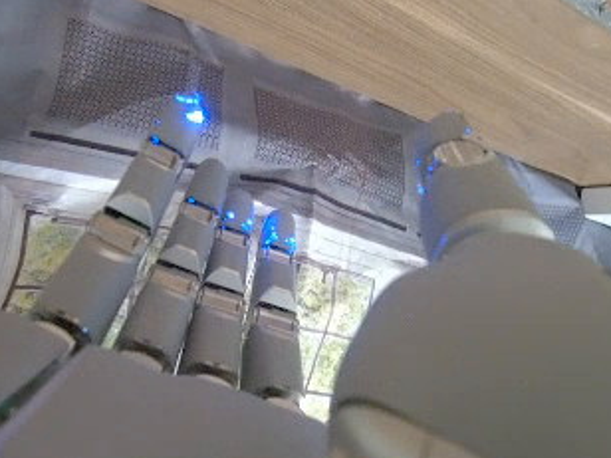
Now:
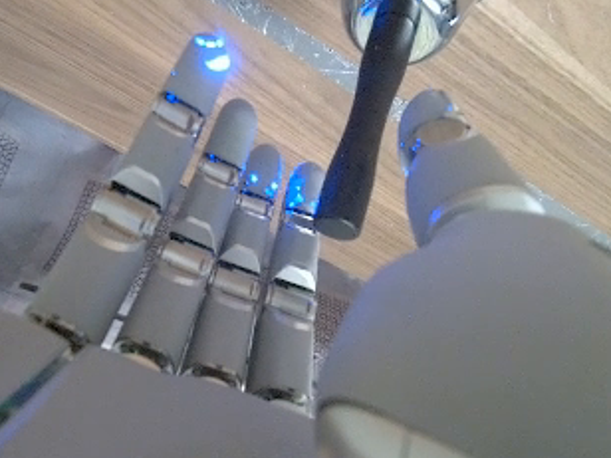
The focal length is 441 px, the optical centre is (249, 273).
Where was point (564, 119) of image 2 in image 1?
out of view
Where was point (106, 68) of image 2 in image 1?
out of view
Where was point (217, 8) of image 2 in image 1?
out of view
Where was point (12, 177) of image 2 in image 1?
out of view
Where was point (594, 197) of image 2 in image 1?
out of view
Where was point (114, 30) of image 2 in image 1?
out of view
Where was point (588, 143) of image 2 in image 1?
out of view
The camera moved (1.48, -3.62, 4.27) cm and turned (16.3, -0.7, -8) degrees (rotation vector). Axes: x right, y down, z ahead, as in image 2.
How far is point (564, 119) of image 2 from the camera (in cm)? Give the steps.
In image 1: out of view, so can't triangulate
Depth by eye ≈ 22.8 cm
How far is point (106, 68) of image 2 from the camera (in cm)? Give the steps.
In image 1: out of view, so can't triangulate
Depth by eye ≈ 33.2 cm
